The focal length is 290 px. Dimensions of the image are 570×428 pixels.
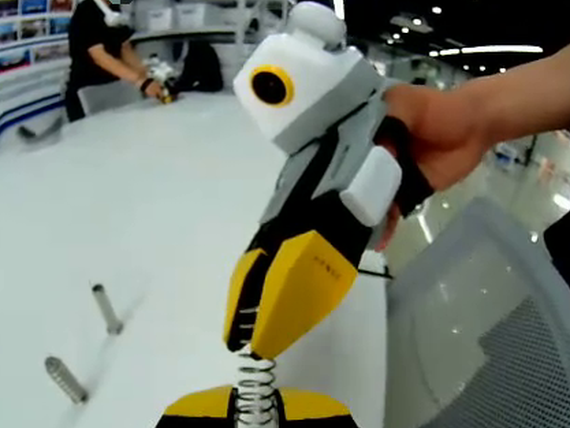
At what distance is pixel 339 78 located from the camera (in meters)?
0.138

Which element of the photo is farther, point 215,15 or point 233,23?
point 233,23

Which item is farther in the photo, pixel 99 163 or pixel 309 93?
pixel 99 163

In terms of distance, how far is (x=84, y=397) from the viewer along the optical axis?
0.506ft

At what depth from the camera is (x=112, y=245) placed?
0.328 metres

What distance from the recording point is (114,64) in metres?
1.073

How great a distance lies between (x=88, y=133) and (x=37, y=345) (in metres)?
0.842

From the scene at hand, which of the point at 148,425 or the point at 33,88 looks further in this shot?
the point at 33,88

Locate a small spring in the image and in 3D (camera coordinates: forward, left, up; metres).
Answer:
(256, 389), at (0.104, 0.010, -0.072)

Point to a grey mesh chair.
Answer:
(517, 369)

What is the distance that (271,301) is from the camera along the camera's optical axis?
9.8cm

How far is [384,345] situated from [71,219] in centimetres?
46.2

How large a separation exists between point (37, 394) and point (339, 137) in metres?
0.302

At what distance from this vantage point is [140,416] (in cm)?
15.9

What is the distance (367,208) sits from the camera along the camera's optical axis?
11.2cm

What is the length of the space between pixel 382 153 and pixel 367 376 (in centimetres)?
20.1

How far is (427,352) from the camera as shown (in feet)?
0.796

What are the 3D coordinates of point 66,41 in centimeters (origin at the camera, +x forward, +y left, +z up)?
(158.5, 171.5, 154.1)

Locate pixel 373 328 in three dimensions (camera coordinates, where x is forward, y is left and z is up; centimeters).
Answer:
(27.3, -9.4, -11.4)
